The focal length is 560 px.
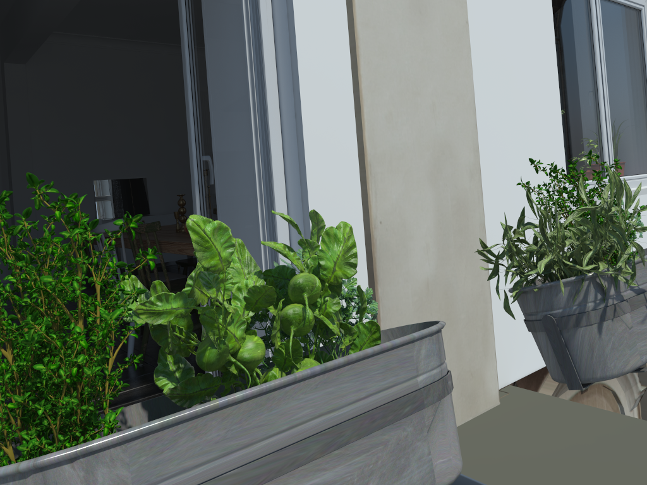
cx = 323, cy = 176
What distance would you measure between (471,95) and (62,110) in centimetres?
614

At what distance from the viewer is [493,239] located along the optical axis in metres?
2.46

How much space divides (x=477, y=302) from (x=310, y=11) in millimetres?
1292

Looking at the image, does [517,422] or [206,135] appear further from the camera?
[206,135]

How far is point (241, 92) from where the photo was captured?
15532mm

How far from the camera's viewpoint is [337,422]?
1.60 ft

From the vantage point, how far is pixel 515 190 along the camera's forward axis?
2.59 m

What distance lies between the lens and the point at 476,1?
249 centimetres

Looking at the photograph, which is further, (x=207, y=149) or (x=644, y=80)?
(x=207, y=149)

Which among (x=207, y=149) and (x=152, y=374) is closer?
(x=152, y=374)

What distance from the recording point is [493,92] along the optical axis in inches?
99.5

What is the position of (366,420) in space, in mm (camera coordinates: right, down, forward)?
(39, 221, 503)

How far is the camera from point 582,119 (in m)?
3.31

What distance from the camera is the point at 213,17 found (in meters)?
14.7

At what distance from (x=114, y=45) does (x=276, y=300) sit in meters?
7.63

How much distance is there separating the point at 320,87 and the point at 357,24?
0.82 feet

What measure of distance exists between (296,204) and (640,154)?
2974 mm

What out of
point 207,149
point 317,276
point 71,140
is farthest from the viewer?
point 207,149

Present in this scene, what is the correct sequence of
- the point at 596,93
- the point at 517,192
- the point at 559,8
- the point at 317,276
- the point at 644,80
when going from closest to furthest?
the point at 317,276 < the point at 517,192 < the point at 559,8 < the point at 596,93 < the point at 644,80

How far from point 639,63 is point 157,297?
424 cm

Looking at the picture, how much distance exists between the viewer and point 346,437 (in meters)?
0.49

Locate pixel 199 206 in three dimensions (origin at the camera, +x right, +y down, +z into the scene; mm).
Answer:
(-521, 129, 2335)

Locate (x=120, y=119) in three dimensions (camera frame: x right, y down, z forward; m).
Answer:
(-2.71, -0.77, 7.46)
